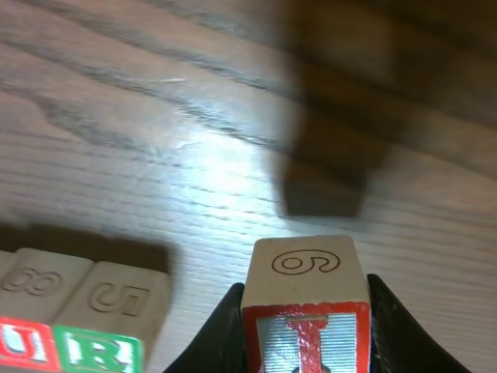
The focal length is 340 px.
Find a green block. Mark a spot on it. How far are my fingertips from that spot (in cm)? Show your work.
Where the fingertips would meet: at (296, 308), depth ≈ 9.5 cm
Green block: at (94, 351), depth ≈ 12.0 cm
Forward = object depth - fingertip depth = 12.0 - 9.5 = 2.5 cm
Right of the fingertips ≈ -7.3 cm
Down from the fingertips ≈ 2.5 cm
Distance = √(forward² + right² + down²) = √(2.5² + (-7.3)² + 2.5²) = 8.1 cm
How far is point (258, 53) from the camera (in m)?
0.094
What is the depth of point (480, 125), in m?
0.103
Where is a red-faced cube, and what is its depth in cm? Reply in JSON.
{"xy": [305, 296], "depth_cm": 8.5}
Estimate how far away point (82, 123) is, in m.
0.106
